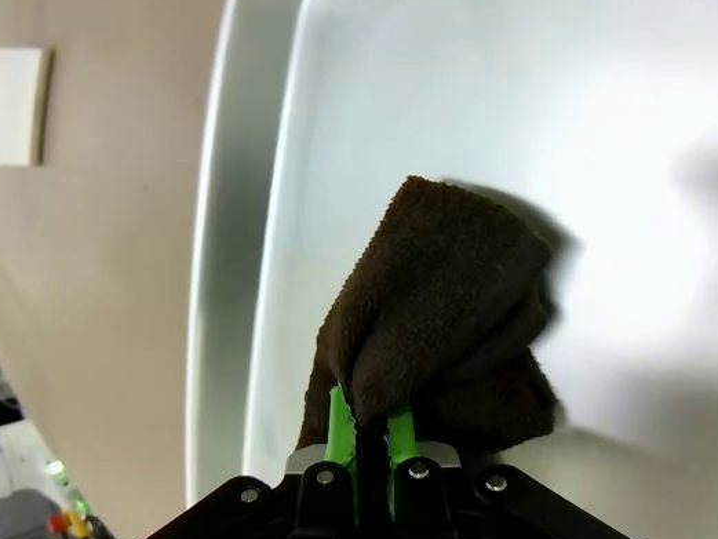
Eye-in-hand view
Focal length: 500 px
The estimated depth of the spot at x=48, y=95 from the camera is 371 mm.
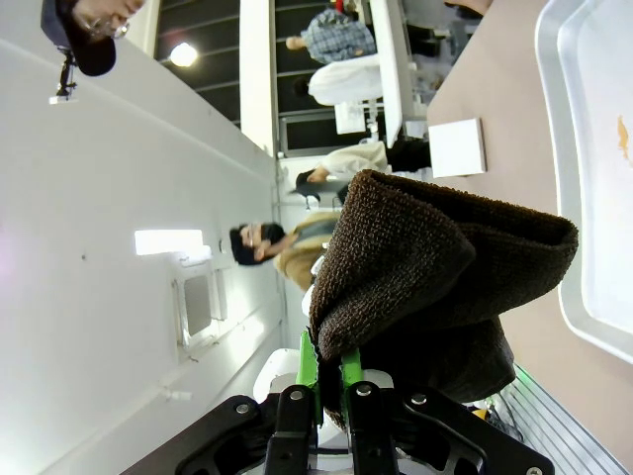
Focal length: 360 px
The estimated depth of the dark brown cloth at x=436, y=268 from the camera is 108 mm.
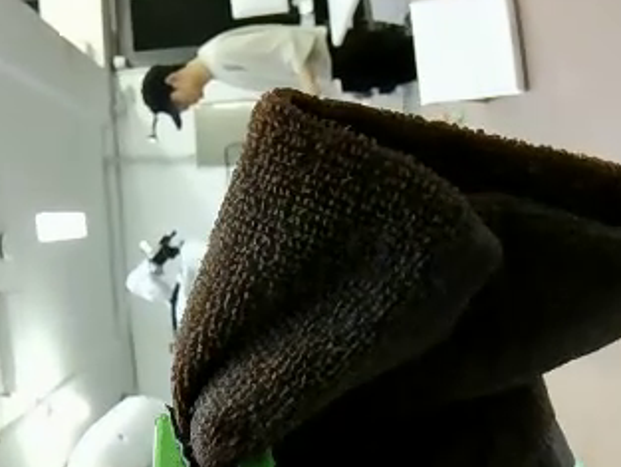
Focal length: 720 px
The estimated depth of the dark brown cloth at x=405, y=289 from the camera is 113 mm.
